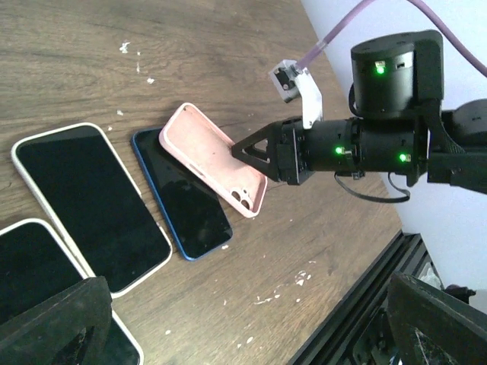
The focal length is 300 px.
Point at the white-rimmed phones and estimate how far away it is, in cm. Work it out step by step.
Pixel: (91, 198)
Edges: (47, 131), (145, 279)
Size in pixels = √((145 - 47)² + (279 - 131)²) = 178 px
Real size ≈ 15.3 cm
Depth = focal length · real size / size in pixels = 300 · 15.3 / 178 = 25.8 cm
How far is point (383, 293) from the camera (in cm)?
52.1
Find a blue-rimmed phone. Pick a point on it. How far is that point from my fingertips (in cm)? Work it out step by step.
Where the fingertips would meet: at (248, 293), depth ≈ 9.5 cm
Blue-rimmed phone: at (186, 209), depth ≈ 31.9 cm
Ahead = object depth - fingertip depth = 31.9 - 9.5 = 22.4 cm
Right of the fingertips ≈ -6.4 cm
Down from the fingertips ≈ -0.9 cm
Distance = √(ahead² + right² + down²) = √(22.4² + (-6.4)² + (-0.9)²) = 23.3 cm
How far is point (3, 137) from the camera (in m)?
0.240
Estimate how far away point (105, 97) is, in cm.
30.8
